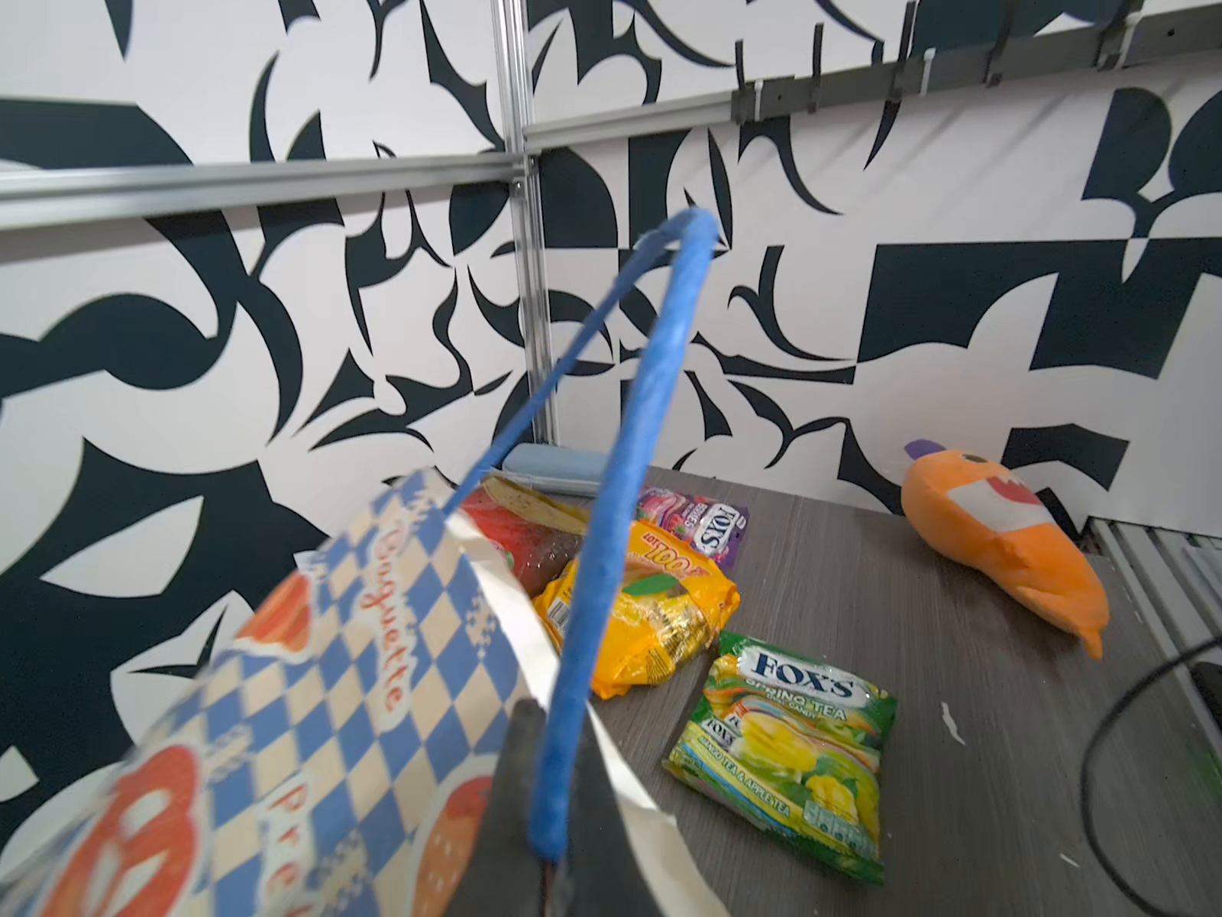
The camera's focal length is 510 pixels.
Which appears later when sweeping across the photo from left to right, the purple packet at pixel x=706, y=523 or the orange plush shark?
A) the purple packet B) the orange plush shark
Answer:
B
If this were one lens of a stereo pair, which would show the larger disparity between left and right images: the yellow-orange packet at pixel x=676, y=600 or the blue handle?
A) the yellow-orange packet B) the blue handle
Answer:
B
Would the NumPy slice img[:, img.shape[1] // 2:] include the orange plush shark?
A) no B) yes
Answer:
B
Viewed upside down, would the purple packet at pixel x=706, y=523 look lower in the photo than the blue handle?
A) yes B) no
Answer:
B
